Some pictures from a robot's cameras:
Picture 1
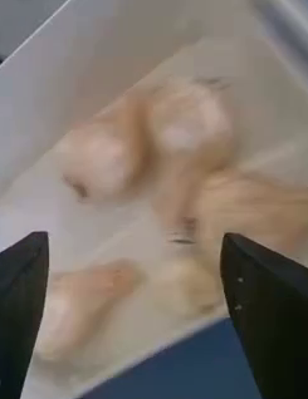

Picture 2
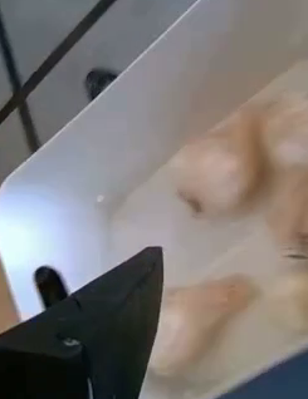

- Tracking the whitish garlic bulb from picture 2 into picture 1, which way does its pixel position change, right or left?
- Left
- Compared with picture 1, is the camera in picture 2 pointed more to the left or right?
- Left
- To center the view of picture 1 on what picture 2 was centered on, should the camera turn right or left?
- Left
